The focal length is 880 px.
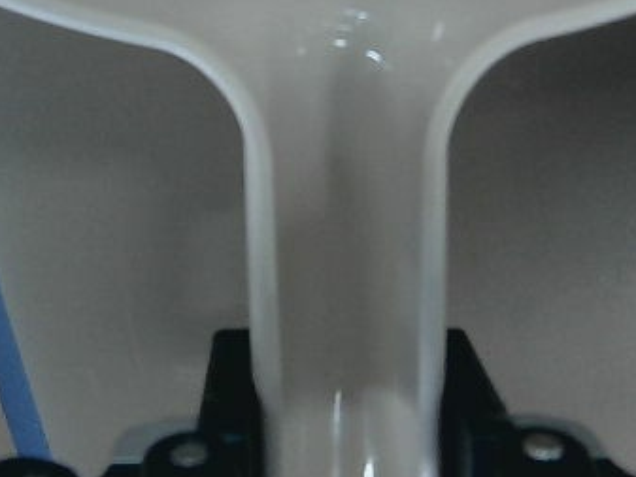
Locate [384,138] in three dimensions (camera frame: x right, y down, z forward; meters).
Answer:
(0.011, -0.017, 0.146)

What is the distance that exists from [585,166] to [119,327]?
5.36 inches

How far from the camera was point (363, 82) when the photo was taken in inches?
5.77

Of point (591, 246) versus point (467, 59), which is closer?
point (467, 59)

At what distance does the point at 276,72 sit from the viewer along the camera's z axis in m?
0.143

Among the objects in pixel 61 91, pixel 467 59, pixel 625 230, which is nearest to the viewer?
pixel 467 59

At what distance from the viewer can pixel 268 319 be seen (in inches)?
5.56

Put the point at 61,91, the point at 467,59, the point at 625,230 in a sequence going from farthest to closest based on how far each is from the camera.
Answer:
the point at 625,230
the point at 61,91
the point at 467,59

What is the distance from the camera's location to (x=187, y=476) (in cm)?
10.8

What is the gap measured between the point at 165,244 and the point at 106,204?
19mm

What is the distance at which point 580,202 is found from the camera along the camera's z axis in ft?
0.798

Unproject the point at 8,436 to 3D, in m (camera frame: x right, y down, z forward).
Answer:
(-0.091, 0.058, 0.263)

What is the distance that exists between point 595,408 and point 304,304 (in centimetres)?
15.0

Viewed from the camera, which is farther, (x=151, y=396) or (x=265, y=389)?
(x=151, y=396)

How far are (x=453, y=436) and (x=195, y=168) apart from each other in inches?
4.83

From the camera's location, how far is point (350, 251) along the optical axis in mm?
150

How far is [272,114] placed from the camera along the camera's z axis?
141 mm

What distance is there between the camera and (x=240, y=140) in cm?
23.4

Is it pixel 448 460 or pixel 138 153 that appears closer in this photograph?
pixel 448 460

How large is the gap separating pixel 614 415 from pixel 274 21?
0.179 m

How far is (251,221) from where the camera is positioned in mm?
140

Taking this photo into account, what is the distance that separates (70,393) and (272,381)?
0.135m

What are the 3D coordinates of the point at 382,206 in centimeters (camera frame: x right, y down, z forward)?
(1.1, -0.5, 14.8)
